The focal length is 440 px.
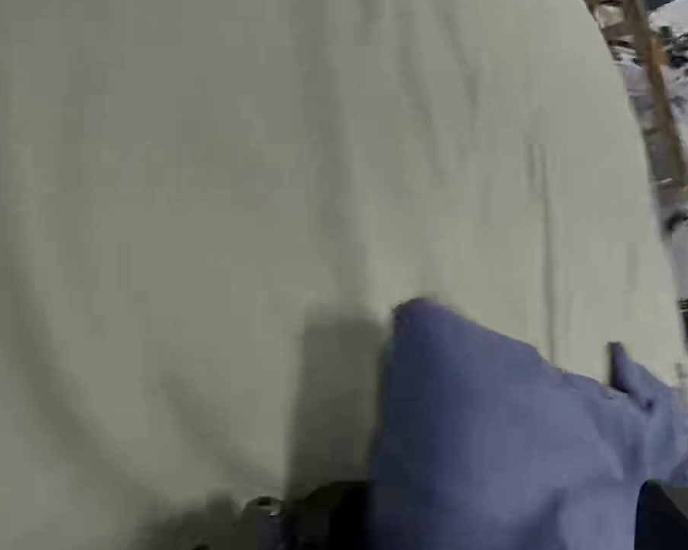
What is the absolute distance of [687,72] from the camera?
10.183 feet

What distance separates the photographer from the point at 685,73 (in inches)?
122.55

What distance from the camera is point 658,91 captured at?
1.466 meters

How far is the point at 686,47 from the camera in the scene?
3.149 meters

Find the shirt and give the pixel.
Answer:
[498,497]
